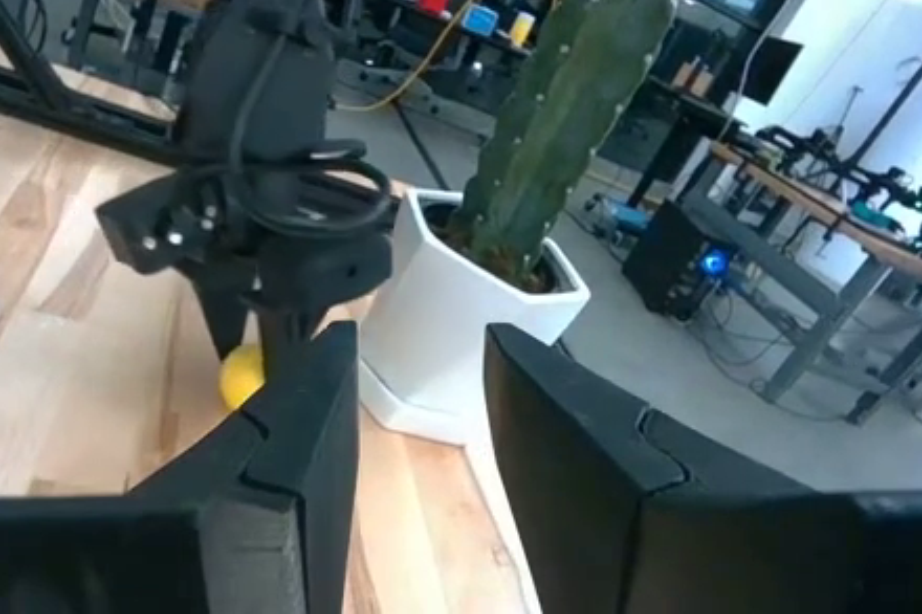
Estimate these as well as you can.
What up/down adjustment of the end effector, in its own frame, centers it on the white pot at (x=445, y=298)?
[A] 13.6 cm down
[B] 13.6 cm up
A

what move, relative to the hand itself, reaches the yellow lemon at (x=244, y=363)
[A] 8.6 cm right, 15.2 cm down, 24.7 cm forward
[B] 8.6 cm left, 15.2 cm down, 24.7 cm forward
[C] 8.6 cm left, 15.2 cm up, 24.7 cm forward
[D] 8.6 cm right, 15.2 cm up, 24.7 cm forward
B

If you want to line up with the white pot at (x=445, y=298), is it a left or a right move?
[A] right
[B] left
A

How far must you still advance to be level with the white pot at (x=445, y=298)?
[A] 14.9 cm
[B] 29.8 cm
B

